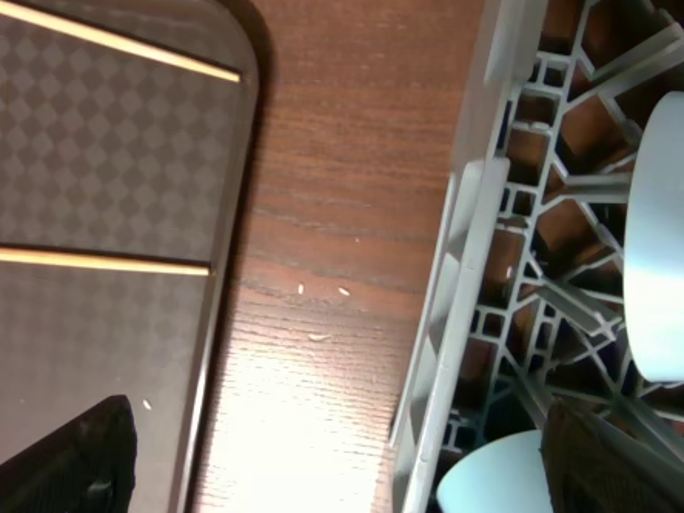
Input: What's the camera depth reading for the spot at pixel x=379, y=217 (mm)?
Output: 288
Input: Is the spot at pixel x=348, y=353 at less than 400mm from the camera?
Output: yes
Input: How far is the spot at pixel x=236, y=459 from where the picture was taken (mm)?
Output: 319
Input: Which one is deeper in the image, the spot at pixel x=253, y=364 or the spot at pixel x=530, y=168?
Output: spot at pixel x=253, y=364
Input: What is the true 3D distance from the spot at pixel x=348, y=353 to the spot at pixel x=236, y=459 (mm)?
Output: 103
